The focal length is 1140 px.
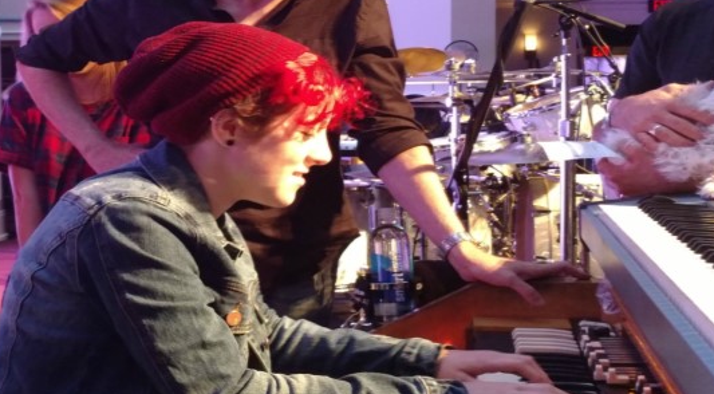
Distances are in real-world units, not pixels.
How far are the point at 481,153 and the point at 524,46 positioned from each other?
332 inches

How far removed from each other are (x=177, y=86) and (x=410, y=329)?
2.64 feet

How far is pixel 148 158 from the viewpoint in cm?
160

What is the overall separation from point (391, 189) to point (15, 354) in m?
1.04

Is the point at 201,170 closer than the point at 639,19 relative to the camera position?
Yes

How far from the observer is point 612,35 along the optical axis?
38.8 ft

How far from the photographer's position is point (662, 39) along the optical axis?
2.59m

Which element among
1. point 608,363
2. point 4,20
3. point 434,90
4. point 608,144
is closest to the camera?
point 608,363

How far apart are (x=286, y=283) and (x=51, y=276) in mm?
896

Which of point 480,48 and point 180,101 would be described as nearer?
point 180,101

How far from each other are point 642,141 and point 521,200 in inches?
184

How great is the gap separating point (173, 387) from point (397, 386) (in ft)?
0.94

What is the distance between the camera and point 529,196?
269 inches

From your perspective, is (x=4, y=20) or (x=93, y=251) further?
(x=4, y=20)

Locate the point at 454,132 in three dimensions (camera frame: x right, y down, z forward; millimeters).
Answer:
(555, -370, 6502)

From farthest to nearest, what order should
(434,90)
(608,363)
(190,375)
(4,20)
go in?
(4,20) → (434,90) → (608,363) → (190,375)

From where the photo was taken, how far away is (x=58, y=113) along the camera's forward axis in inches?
100

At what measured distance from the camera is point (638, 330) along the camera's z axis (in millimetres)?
1574

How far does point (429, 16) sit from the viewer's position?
12145mm

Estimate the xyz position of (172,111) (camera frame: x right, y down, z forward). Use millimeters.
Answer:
(-248, -114, 1526)

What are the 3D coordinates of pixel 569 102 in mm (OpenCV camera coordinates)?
(1104, -490, 5938)

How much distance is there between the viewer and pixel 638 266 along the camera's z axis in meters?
1.52

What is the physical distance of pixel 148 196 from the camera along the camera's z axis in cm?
150
